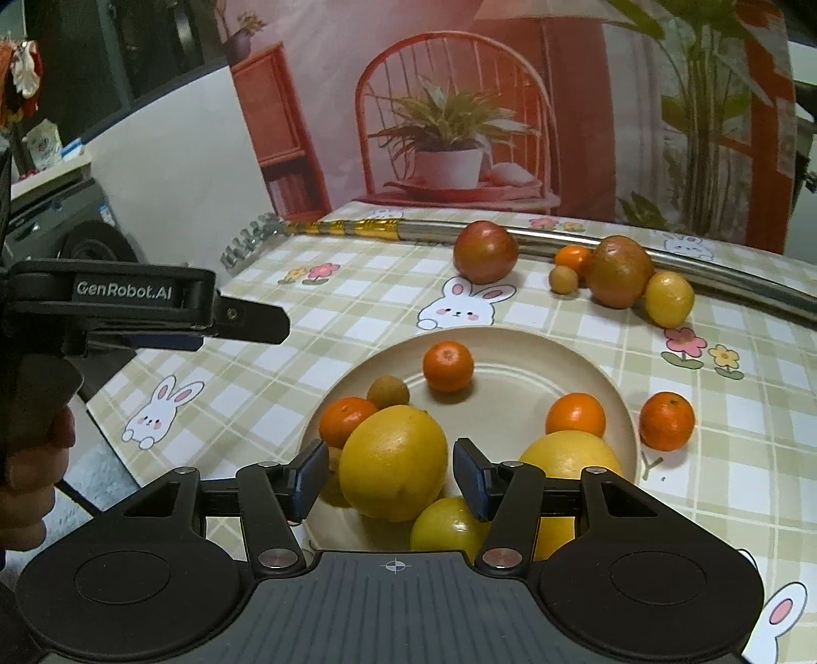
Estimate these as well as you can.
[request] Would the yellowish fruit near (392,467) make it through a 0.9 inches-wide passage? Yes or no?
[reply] no
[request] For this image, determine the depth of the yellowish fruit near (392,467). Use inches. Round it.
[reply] 6 inches
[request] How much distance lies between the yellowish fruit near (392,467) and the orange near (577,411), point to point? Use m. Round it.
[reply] 0.11 meters
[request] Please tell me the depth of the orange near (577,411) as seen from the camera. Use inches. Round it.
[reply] 8 inches
